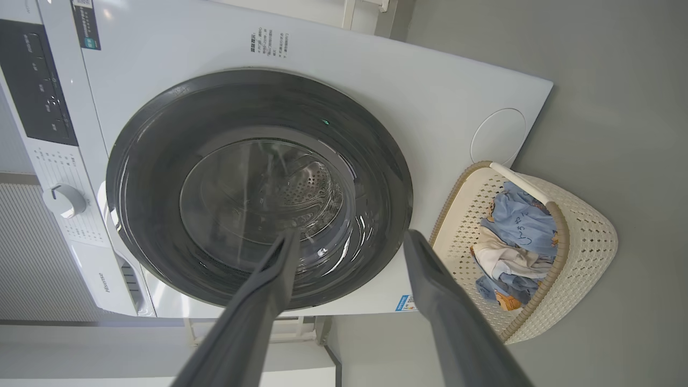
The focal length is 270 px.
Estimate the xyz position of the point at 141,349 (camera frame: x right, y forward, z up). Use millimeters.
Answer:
(-1197, 1533, -921)

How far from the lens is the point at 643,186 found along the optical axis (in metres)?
0.31

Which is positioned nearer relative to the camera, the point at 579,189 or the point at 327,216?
the point at 579,189

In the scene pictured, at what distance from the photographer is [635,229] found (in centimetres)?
31.9

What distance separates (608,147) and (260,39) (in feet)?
1.59

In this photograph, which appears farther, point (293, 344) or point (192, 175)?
point (293, 344)

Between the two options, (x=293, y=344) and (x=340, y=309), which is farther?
(x=293, y=344)

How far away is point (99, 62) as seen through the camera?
314 millimetres

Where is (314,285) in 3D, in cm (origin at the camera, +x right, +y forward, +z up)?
(-5.9, 54.2, -18.6)

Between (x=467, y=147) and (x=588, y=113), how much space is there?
6.82 inches

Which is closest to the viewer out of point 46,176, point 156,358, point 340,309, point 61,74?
point 61,74

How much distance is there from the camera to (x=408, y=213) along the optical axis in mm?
458

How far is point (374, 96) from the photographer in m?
0.38

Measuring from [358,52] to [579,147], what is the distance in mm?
360

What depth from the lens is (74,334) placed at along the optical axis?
157.9 centimetres

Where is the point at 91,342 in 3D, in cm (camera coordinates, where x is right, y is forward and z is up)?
(-157.3, 158.2, -92.7)

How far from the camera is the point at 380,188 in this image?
0.43 m

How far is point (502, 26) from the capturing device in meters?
0.56

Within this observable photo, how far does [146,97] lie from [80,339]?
2133 millimetres

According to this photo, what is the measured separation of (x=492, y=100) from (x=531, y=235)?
0.21 m

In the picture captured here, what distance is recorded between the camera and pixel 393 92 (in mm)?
384

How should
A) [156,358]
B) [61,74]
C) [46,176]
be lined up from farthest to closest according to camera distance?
[156,358] → [46,176] → [61,74]

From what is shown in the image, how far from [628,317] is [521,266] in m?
0.13
